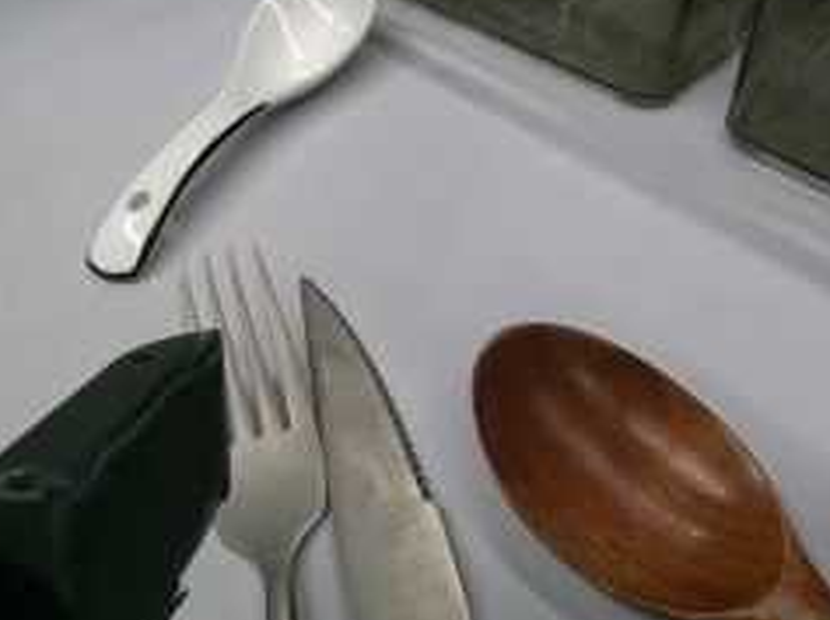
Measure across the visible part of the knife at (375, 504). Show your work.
True size ~ 1.9 cm
Edges: (332, 512), (429, 495)
Apparent size = sqrt((429 - 332)**2 + (512 - 495)**2) = 98 px
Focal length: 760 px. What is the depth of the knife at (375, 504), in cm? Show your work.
Distance = focal length * true size / apparent size = 760 * 1.9 / 98 = 14.7 cm
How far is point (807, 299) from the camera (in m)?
0.176
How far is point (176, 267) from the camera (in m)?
0.195
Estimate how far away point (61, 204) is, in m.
0.215
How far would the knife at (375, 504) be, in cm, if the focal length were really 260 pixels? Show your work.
Distance = focal length * true size / apparent size = 260 * 1.9 / 98 = 5.0 cm
